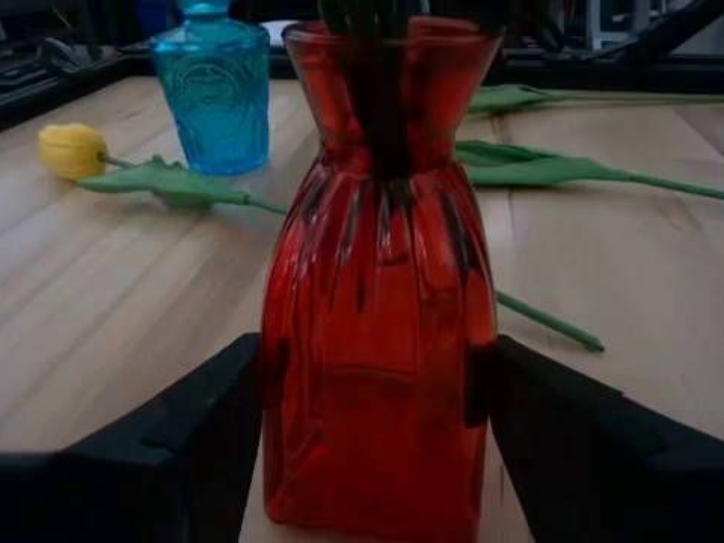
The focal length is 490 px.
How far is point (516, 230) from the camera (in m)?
0.244
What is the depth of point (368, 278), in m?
0.093
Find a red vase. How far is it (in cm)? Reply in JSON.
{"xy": [373, 303], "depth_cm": 9.4}
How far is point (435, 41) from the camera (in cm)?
7.9
